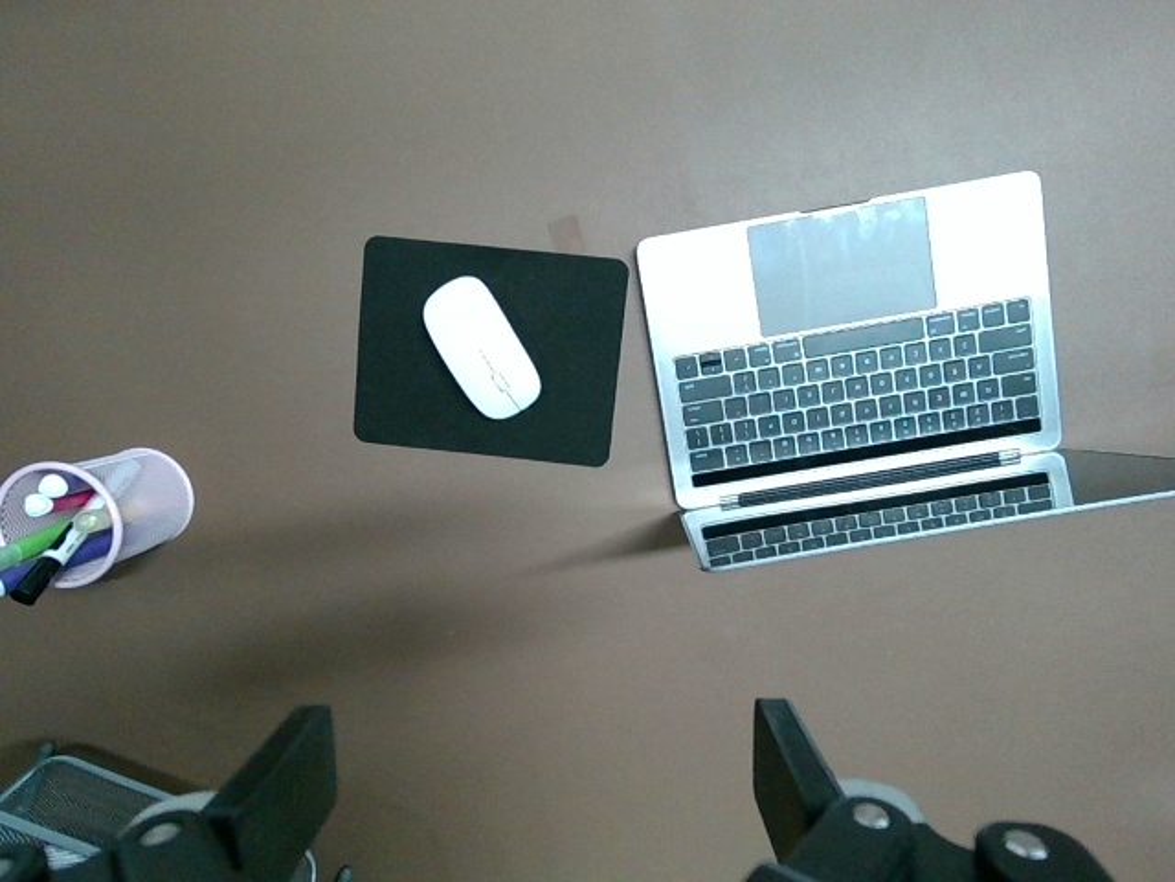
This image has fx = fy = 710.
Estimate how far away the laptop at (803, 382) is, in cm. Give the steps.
True size ≈ 30.3 cm
Opposite edges: (661, 407), (1053, 339)
Size in pixels = √((1053 - 661)² + (407 - 339)²) = 398 px
Depth = focal length · true size / size in pixels = 710 · 30.3 / 398 = 54.1 cm
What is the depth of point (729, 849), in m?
0.605
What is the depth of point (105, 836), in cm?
58.7
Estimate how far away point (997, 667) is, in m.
0.577
